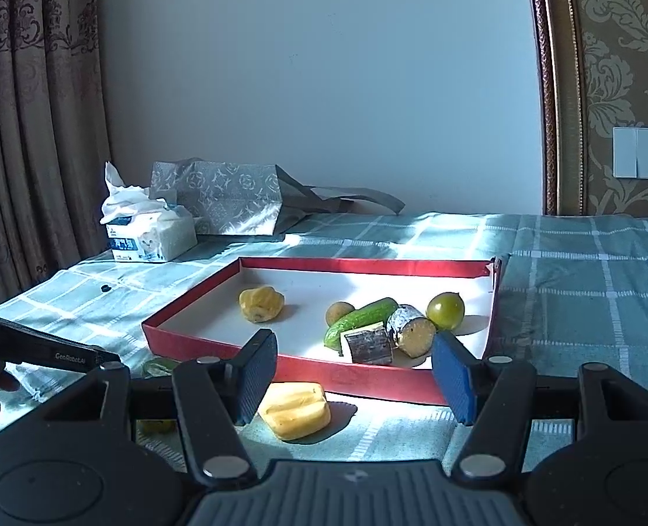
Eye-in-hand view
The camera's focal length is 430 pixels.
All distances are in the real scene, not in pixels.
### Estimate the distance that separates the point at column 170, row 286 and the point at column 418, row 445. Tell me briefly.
Close to 418 millimeters.

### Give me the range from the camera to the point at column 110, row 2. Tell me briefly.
Roughly 1081 millimeters.

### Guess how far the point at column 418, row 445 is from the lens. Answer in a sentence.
I'd estimate 260 millimeters.

